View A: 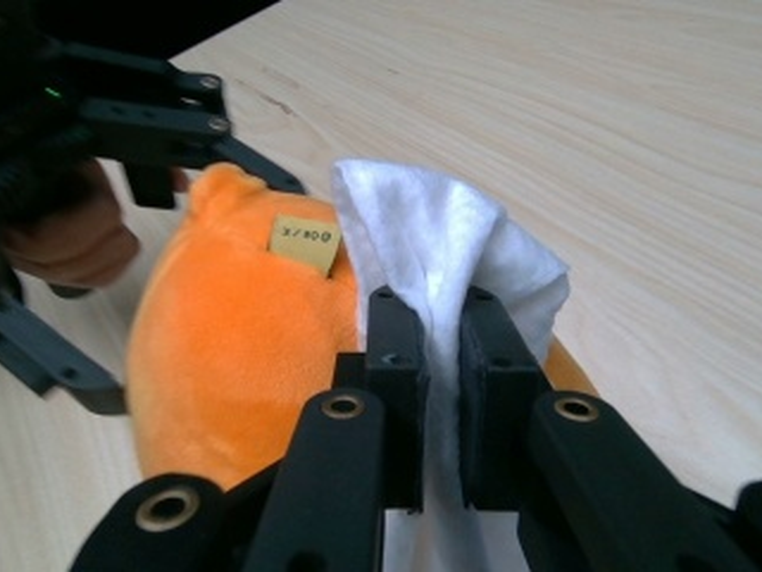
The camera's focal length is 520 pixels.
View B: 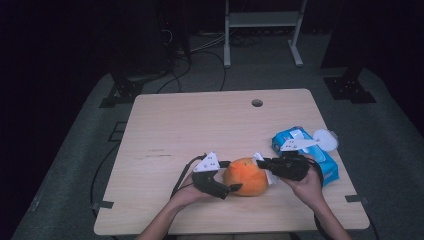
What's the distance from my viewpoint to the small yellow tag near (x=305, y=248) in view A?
It's 133 millimetres away.
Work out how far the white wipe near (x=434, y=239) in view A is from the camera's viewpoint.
I'd estimate 111 millimetres.
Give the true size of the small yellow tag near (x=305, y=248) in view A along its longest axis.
It's about 17 millimetres long.
